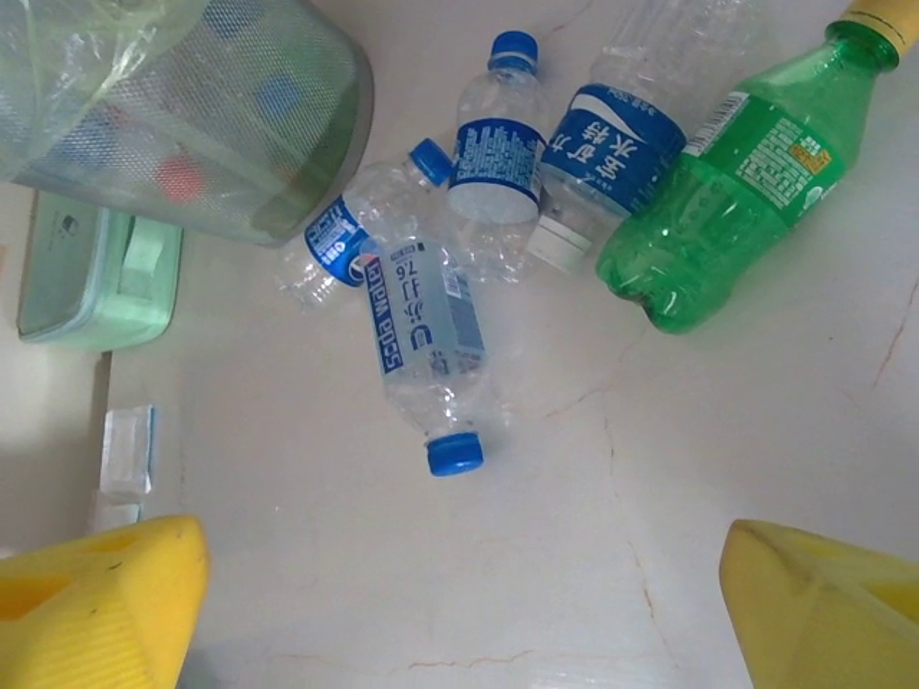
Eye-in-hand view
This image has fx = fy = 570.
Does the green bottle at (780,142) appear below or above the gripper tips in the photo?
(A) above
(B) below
(A) above
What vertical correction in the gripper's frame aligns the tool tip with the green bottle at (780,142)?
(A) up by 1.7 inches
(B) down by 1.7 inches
(A) up by 1.7 inches
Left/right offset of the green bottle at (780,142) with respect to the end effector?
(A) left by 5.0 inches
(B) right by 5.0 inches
(B) right by 5.0 inches
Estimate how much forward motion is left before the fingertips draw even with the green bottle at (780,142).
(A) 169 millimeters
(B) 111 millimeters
(A) 169 millimeters
